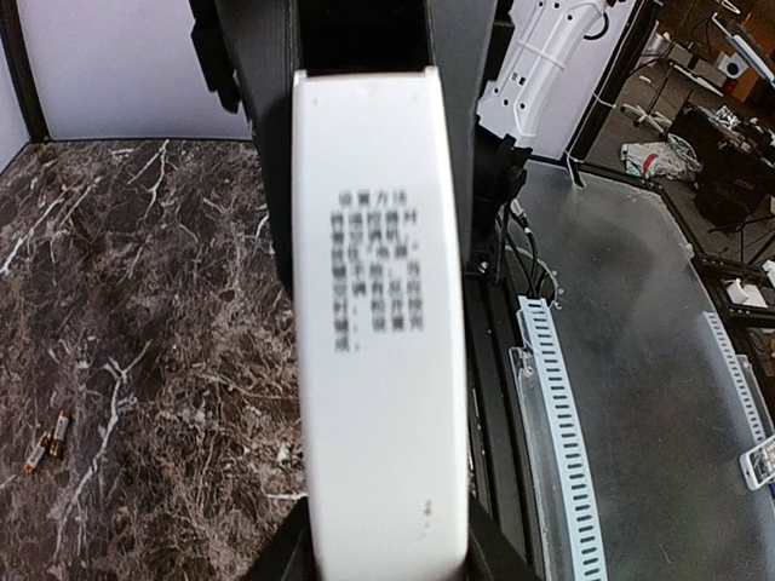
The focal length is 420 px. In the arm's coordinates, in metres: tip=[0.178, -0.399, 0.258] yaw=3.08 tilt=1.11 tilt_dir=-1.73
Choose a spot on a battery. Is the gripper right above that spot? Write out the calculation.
Battery: pixel (46, 438)
Where the gripper would land: (387, 512)
Error right in the picture: about -0.266 m
Error up in the picture: about 0.057 m
Picture right, in the arm's axes = (cos(yaw), sin(yaw)) = (cos(3.08), sin(3.08)) = (-0.998, 0.062)
Picture up, in the arm's axes = (-sin(yaw), cos(yaw)) = (-0.062, -0.998)
Move = error right * picture right + error up * picture up = -0.266 * (-0.998, 0.062) + 0.057 * (-0.062, -0.998) = (0.262, -0.073) m
Target = tip + move = (0.178, -0.399) + (0.262, -0.073) = (0.440, -0.472) m
Length of the move = sqrt(0.262^2 + (-0.073)^2) = 0.272 m
Lined up (within 0.02 m)? 0.272 >= 0.02, so no
